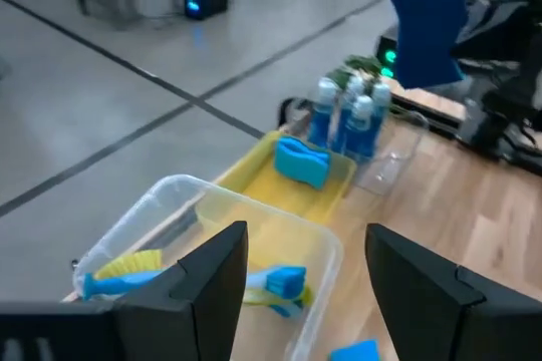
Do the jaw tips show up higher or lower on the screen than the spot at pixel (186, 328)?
higher
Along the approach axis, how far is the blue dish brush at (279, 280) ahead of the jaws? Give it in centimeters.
23.8
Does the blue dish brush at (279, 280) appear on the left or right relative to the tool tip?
left
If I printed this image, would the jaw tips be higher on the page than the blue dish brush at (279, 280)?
yes
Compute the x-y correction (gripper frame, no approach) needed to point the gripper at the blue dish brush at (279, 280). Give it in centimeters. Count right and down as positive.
(-1.6, 19.4)
